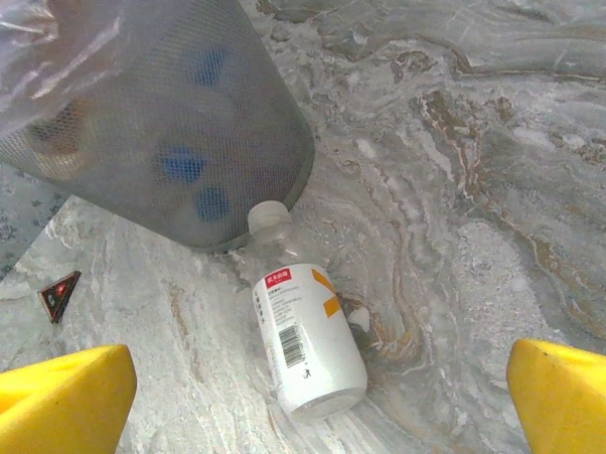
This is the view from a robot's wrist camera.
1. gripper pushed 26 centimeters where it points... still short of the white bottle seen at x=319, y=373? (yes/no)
no
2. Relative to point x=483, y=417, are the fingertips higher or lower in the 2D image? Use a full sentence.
The fingertips are higher in the 2D image.
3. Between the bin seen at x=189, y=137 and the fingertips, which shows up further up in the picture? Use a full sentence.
In the picture, the bin seen at x=189, y=137 appears further up.
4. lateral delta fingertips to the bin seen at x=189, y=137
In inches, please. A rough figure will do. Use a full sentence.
I need to move sideways to line up with the bin seen at x=189, y=137, and the move is 4 inches to the left.
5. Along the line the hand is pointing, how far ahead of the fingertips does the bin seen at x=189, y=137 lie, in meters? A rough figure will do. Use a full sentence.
To be level with the bin seen at x=189, y=137, the gripper must still advance 0.24 meters.
